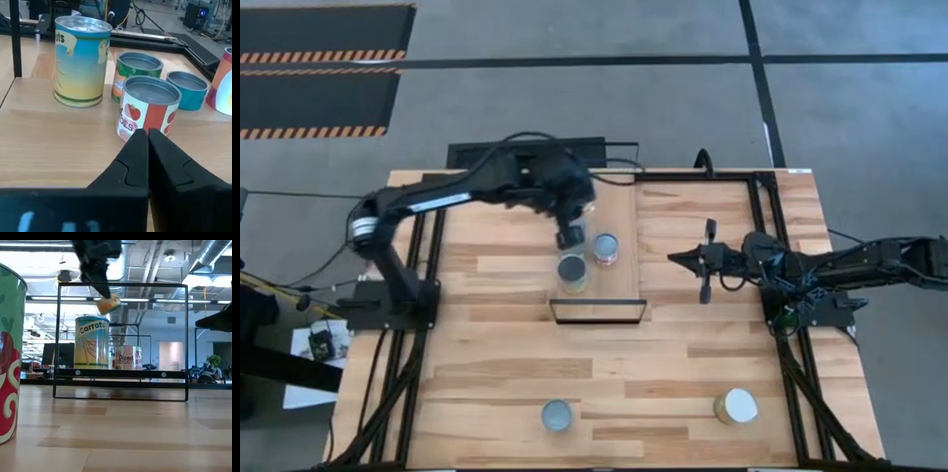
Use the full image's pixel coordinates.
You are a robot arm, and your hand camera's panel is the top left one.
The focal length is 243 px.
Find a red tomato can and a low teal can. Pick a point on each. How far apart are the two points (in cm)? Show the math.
Red tomato can: at (148, 111), depth ≈ 23.6 cm
Low teal can: at (187, 89), depth ≈ 33.2 cm
Difference in the image plane ≈ 7.0 cm
Depth difference = 33.2 − 23.6 = 9.6 cm
Straight-line distance = √(difference in the image plane² + depth difference²) = √(7.0² + 9.6²) = 11.9 cm
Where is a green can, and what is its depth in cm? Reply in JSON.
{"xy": [135, 68], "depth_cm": 30.0}
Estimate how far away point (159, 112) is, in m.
0.237
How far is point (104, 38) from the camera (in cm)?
27.4
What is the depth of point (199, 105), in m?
0.349
